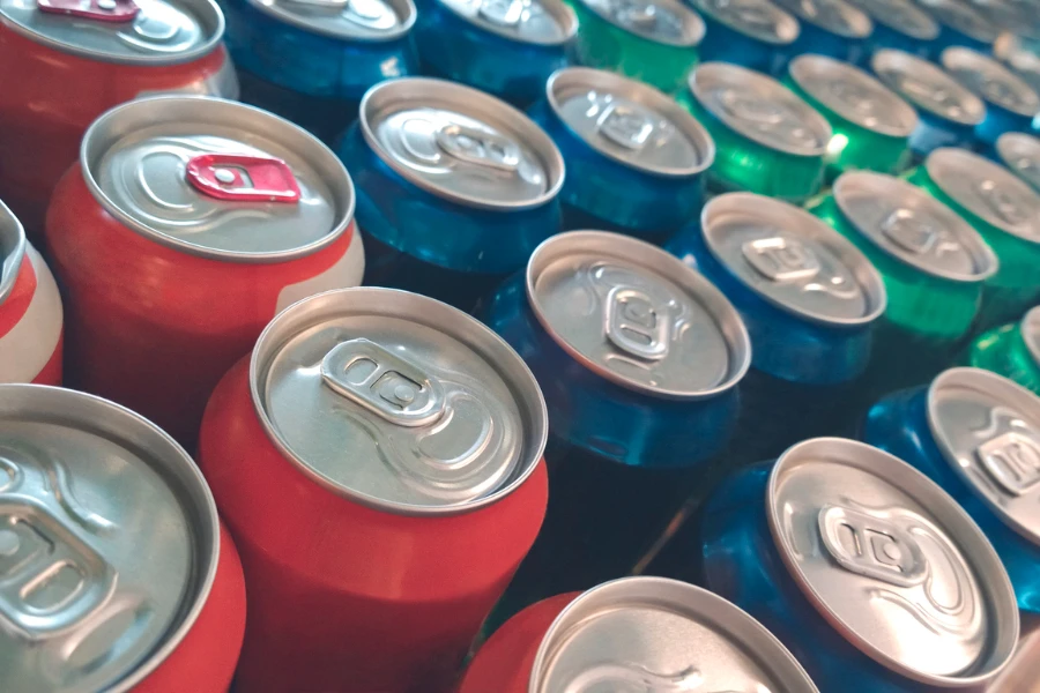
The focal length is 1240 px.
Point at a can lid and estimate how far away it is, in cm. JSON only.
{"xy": [398, 402], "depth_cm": 22.8}
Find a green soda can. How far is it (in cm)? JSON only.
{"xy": [758, 133], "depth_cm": 37.8}
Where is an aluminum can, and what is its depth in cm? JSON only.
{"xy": [618, 397], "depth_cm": 24.9}
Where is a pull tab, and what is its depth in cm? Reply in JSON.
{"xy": [383, 382], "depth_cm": 23.1}
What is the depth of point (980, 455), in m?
0.288
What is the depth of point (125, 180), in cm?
24.5
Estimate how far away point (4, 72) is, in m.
0.255
